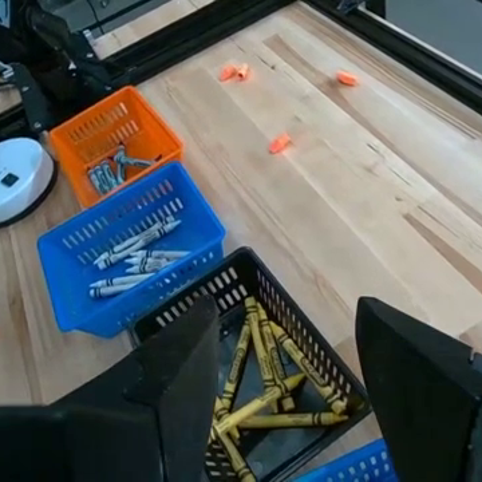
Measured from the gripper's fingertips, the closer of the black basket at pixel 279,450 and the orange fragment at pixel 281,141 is the black basket.
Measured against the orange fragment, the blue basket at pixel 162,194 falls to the left in the image.
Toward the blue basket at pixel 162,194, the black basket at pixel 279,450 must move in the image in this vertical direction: up.
